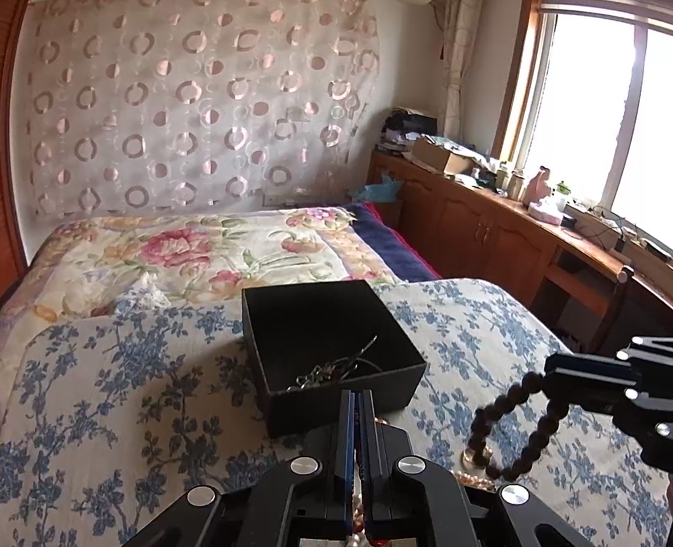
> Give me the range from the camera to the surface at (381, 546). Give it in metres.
roughly 0.157 m
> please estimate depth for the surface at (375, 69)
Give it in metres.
roughly 1.961 m
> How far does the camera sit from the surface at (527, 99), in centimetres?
roughly 162.3 cm
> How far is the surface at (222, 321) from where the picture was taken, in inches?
roughly 13.4 in
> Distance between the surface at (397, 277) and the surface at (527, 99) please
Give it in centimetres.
roughly 158.9 cm
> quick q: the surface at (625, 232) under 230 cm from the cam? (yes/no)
yes
